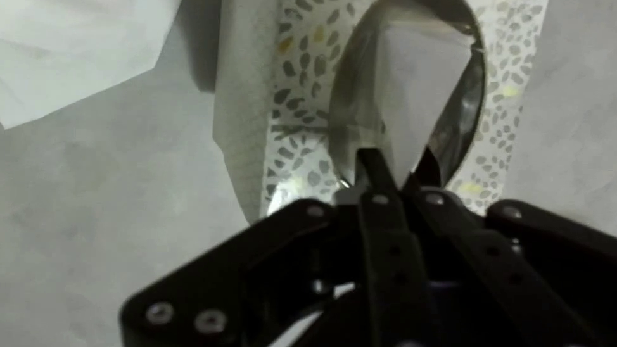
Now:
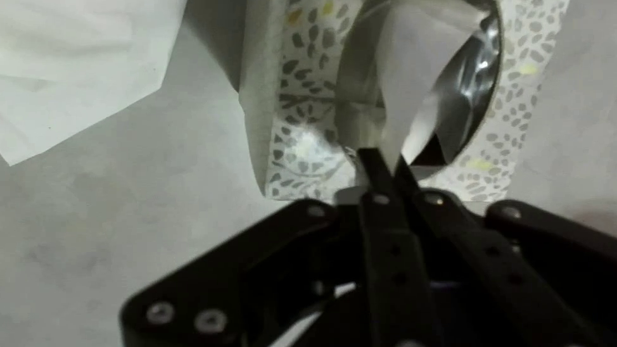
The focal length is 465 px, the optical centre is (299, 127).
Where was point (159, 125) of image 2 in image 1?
[150, 103]
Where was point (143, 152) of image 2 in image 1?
[133, 127]
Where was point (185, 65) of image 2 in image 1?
[180, 48]
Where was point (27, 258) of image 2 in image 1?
[14, 219]
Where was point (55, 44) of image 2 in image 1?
[58, 16]
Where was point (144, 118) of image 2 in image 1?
[137, 95]
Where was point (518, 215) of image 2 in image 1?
on the gripper
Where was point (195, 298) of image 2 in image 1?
on the gripper
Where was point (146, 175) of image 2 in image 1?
[133, 149]
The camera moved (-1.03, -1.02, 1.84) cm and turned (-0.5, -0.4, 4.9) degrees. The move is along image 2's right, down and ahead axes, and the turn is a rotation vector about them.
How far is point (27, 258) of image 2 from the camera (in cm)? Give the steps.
Match in image 1: (14, 219)
Lens distortion: small
With the camera's turn undone = (14, 219) rotated by (0.5, 0.4, -4.9) degrees = (28, 238)
Shift in y = 238 − 258 = -20 px
Pixels from centre = 238 − 127 = 111 px
Depth = (focal length × move down − pixels from centre × move ahead) / shift = (465 × (-1.02) − 111 × 1.84) / (-20) = (-474.3 − 204.24) / (-20) = -678.54 / (-20) = 33.9 cm
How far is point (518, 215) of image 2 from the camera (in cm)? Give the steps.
Match in image 1: it moves with the camera, so can't triangulate
Depth by eye ≈ 11.8 cm
